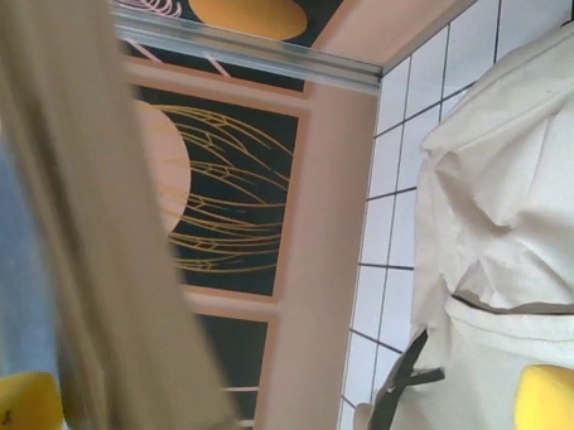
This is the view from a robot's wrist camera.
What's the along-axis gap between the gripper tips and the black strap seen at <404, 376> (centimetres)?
The black strap seen at <404, 376> is 30 centimetres ahead.

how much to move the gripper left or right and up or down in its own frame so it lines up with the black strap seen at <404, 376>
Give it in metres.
Aligning the claw with the black strap seen at <404, 376> in the end effector's frame takes 0.12 metres to the right and 0.29 metres down.

